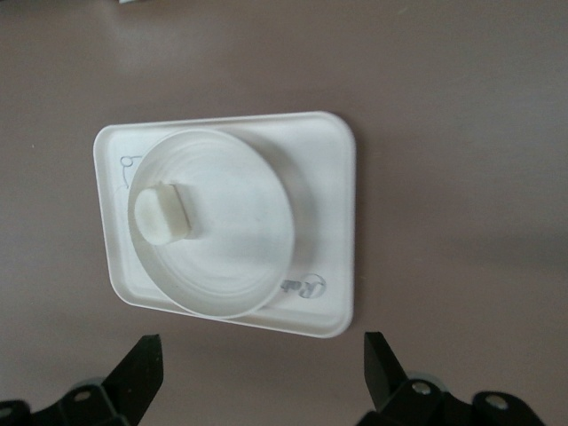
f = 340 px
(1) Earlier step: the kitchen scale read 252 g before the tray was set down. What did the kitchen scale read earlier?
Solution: 252 g
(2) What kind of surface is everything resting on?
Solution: A plain brownish-grey surface
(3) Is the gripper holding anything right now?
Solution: No, nothing
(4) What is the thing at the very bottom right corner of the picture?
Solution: It is a black gripper finger with visible screws.
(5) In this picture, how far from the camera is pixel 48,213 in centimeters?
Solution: 47.0
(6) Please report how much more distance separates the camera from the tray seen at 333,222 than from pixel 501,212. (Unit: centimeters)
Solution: 4.9
